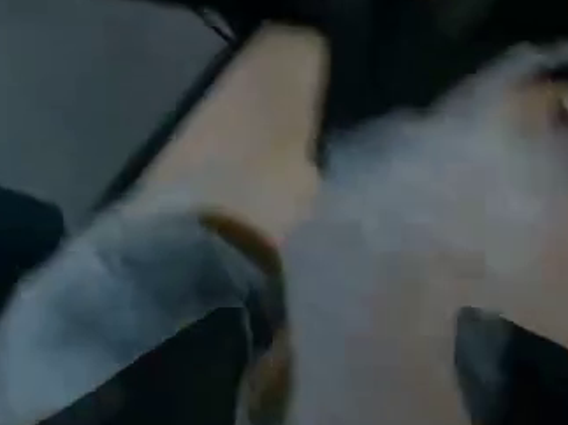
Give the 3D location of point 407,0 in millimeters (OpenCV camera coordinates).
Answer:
(31, -53, 144)

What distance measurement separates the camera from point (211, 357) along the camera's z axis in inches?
3.24

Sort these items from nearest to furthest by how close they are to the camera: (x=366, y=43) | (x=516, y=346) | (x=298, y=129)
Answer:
(x=516, y=346)
(x=366, y=43)
(x=298, y=129)

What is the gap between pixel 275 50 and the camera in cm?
57.2

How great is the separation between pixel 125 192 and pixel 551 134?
0.345 meters

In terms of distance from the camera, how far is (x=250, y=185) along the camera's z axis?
0.439 meters

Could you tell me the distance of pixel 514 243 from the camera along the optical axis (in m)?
0.392

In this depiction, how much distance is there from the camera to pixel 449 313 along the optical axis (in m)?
0.354

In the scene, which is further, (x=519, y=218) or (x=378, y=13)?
(x=519, y=218)

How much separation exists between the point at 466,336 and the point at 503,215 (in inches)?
13.21

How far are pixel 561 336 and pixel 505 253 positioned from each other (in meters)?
0.068

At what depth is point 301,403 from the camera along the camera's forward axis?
12.30 inches

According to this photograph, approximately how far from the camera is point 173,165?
453mm

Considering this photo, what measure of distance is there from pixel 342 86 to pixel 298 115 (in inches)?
14.42

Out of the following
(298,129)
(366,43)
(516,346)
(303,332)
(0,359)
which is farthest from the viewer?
(298,129)

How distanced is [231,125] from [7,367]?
1.056ft

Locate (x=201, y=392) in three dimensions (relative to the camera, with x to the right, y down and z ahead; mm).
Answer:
(-11, 25, 77)

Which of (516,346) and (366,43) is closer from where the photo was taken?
(516,346)

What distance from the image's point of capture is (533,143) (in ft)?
1.516

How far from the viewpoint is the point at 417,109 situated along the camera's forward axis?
0.137m

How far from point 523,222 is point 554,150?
0.087 m

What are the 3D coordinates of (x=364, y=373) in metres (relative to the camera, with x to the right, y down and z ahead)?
(0.047, 0.093, 0.325)

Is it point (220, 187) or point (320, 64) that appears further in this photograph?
point (320, 64)
